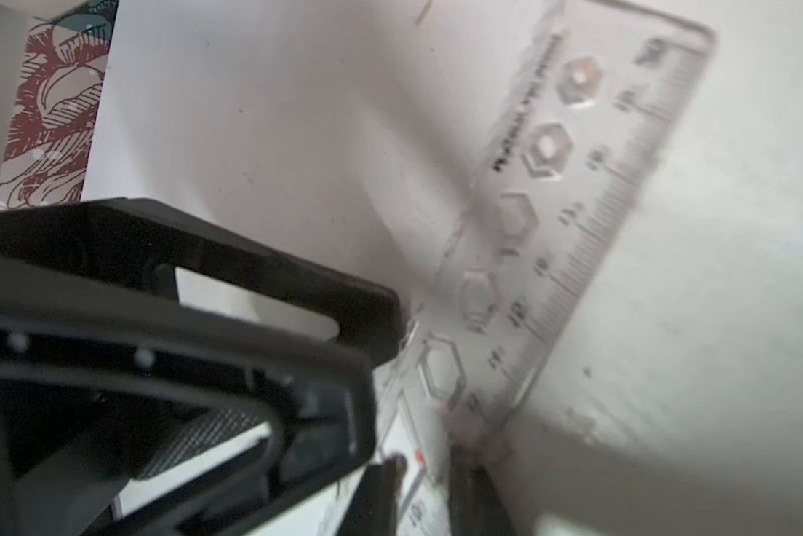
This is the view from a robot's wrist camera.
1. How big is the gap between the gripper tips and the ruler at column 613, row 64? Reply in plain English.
Distance from the claw tips to the ruler at column 613, row 64 is estimated at 8.0 cm.
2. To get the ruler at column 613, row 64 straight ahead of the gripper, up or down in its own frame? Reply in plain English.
For pointing at the ruler at column 613, row 64, the required vertical shift in the gripper's frame is up.
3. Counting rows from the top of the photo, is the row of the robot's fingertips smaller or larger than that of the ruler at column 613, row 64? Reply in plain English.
The row number is larger for the robot's fingertips.
